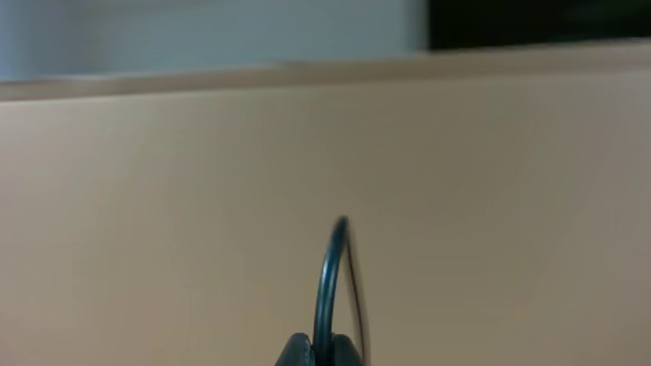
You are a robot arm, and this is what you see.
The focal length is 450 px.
Question: Give me the range from the camera to the surface at 445,265. Use mm. A rough figure will do. Number only.
Answer: 617

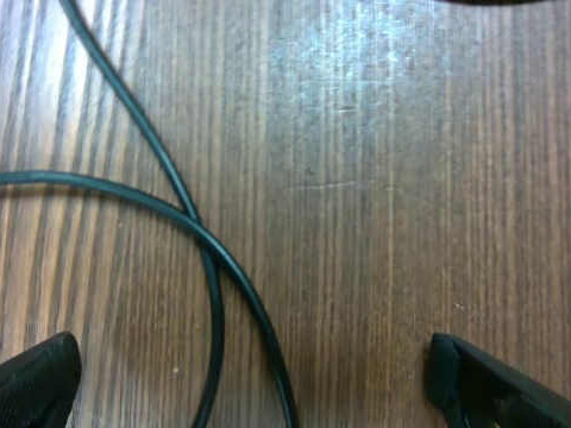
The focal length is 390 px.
Question: Give me the range from the camera to the surface at 386,63. Use mm. A rough figure will do. Number only.
Answer: 108

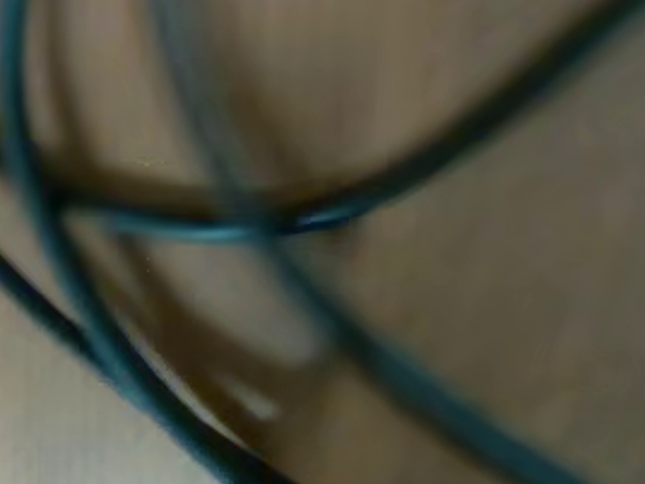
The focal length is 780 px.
Question: Give me the range from the camera to the surface at 424,205. Use mm. A rough figure will do. Number only.
Answer: 82

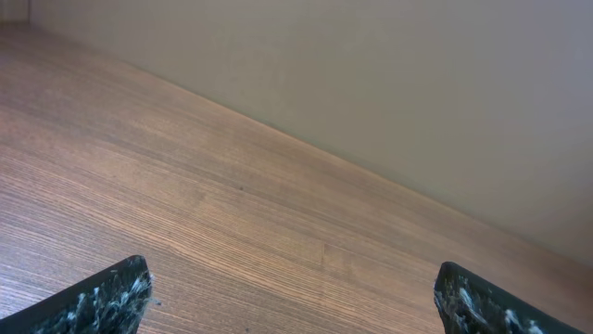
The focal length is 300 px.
Question: Give me the range from the camera to the surface at 347,281. Use mm. A rough figure will do. Number only.
Answer: 352

